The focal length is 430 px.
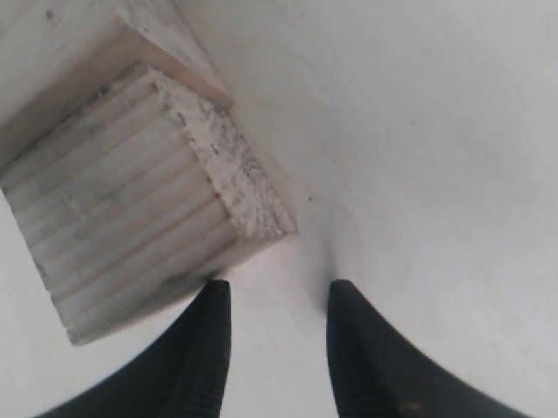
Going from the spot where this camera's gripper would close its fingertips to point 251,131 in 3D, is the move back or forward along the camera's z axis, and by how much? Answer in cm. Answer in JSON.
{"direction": "forward", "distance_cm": 2.3}

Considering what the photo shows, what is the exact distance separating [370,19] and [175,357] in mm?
110

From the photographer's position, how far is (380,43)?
13.2 cm

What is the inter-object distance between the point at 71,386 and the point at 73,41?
0.129 m

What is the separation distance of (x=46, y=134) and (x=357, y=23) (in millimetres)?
94

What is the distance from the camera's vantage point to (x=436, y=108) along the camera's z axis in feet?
0.413

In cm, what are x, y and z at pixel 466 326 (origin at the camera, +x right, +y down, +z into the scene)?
(5.3, 3.7, 12.0)

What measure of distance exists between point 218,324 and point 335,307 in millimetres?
29

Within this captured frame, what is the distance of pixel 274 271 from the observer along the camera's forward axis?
0.452ft

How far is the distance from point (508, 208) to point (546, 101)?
0.031 meters

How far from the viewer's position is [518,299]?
11.7 cm

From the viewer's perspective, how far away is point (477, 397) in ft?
0.219

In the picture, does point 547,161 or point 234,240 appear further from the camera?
point 547,161

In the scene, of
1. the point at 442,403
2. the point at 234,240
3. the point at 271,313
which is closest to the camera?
the point at 442,403

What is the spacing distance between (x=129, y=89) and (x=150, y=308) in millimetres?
50

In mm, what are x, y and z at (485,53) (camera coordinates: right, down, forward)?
(59, -39, 123)

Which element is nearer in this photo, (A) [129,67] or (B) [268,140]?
(A) [129,67]

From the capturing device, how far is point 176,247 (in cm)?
9.1

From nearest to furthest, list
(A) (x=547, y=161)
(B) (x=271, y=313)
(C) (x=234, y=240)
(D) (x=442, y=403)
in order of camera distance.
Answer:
(D) (x=442, y=403)
(C) (x=234, y=240)
(A) (x=547, y=161)
(B) (x=271, y=313)

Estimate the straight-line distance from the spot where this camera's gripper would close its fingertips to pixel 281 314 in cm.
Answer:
1.7

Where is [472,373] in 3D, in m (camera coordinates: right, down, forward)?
(0.054, 0.050, 0.119)

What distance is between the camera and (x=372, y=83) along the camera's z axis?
132 millimetres

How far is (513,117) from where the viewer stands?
120 millimetres

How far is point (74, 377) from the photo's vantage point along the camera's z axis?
16.1 centimetres

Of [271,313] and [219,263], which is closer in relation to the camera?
[219,263]

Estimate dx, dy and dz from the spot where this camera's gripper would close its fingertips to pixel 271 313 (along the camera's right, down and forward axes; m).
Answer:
(-0.003, 0.005, 0.017)

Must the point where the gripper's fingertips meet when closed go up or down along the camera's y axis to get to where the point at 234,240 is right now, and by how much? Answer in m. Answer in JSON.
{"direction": "up", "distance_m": 0.024}
